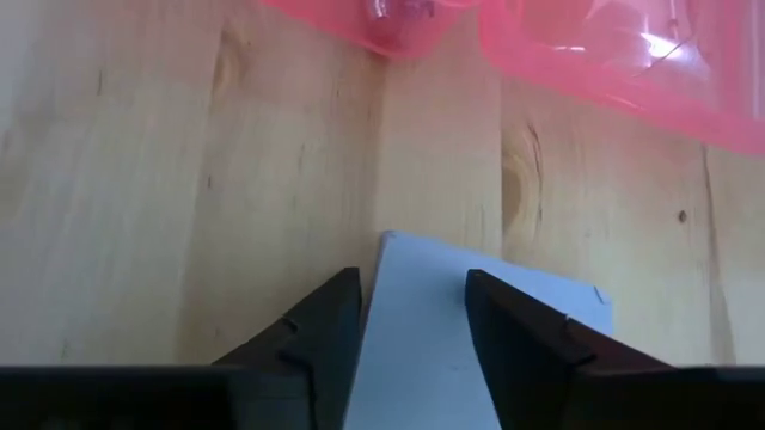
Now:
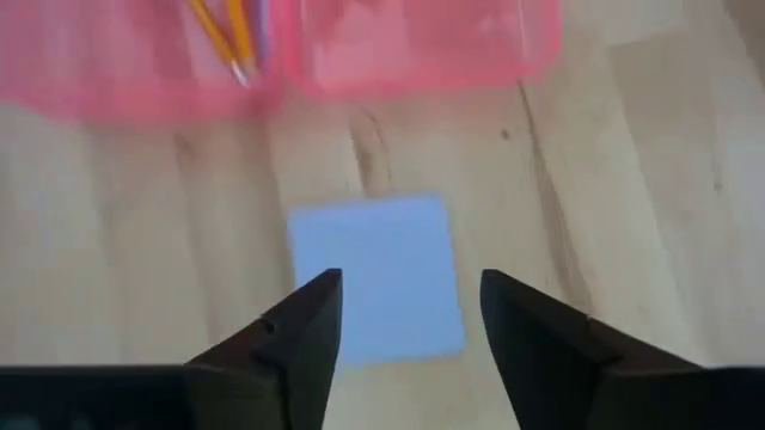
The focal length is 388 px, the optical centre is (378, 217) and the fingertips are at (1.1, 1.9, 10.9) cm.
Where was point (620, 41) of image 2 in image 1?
out of view
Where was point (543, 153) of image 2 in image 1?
[719, 256]
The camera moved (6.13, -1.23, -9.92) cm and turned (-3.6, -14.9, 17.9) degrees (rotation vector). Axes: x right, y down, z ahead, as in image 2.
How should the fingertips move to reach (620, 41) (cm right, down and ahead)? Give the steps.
In image 1: out of view, so can't triangulate
Depth ~ 20.0 cm
Right of the camera ~ 12.7 cm
Down from the camera ~ -9.2 cm
Offset = (right, down, depth) - fingertips = (12.7, -9.2, 20.0) - (1.1, 1.9, 10.9) = (11.6, -11.1, 9.1) cm
Between the fingers? no
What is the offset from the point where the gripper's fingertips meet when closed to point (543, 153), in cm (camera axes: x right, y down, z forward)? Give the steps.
In image 1: (719, 256)
Lens distortion: small
Corrected for the turn = (719, 256) rotated by (3.6, 14.9, -17.9) degrees = (948, 77)
Disparity in x = 948 - 543 = 405 px
Pixels from centre = 948 - 378 = 570 px
Depth = (focal length * move right - pixels from centre * move ahead) / disparity = (388 * 6.13 - 570 * (-9.92)) / 405 = (2378.44 - (-5654.4)) / 405 = 8032.84 / 405 = 19.8 cm
Right of the camera = (x - centre x) * depth / focal length = (543 - 378) * 19.8 / 388 = 8.4 cm
Down from the camera = (y - centre y) * depth / focal length = (153 - 217) * 19.8 / 388 = -3.3 cm
Offset = (right, down, depth) - fingertips = (8.4, -3.3, 19.8) - (1.1, 1.9, 10.9) = (7.3, -5.2, 8.9) cm
Between the fingers? no
